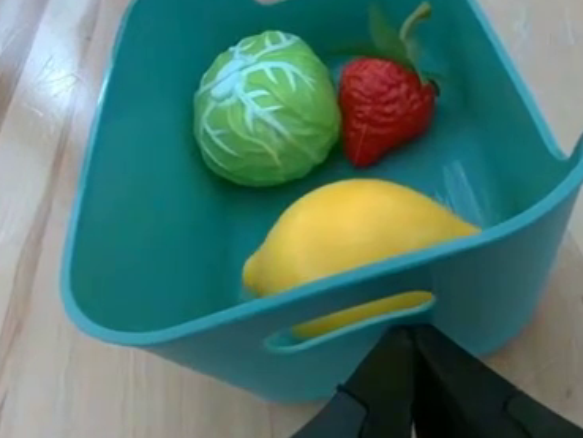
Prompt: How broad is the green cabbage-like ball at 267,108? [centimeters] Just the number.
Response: 4.7

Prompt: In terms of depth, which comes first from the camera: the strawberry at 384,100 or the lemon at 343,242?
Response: lemon

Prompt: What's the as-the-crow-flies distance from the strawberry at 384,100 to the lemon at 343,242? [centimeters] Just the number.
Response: 6.3

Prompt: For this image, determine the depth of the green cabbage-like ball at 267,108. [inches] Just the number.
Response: 6.0

